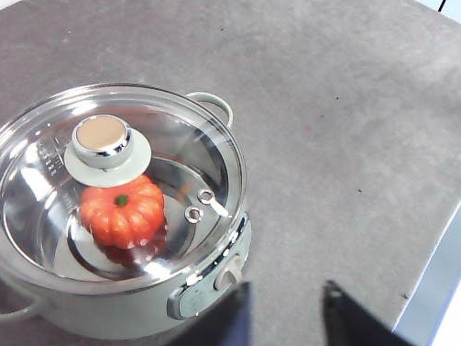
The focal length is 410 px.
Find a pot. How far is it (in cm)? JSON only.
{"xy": [115, 293], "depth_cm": 33.6}
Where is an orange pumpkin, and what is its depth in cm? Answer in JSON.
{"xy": [122, 212], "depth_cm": 41.3}
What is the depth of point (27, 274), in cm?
33.9
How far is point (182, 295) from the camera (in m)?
0.37
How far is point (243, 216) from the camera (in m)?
0.41
